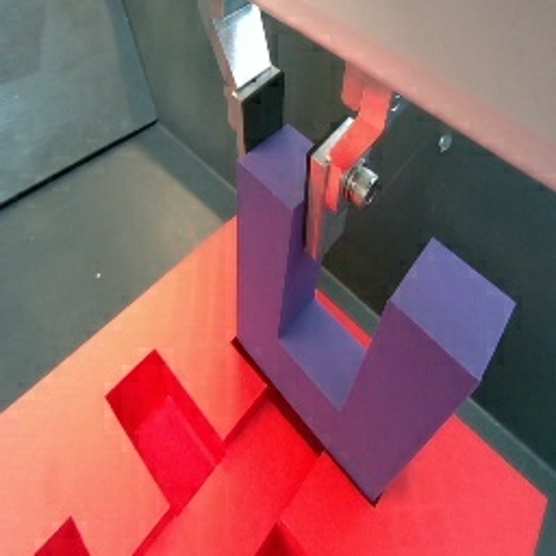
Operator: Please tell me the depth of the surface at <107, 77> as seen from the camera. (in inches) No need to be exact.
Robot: 16 in.
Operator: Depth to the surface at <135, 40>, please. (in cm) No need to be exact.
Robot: 42 cm.
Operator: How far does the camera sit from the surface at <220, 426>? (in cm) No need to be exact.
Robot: 18 cm.
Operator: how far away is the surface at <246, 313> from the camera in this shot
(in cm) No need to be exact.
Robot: 19 cm.
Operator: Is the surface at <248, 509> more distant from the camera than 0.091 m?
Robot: Yes.
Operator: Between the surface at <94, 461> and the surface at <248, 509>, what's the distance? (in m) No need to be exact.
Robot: 0.08 m.
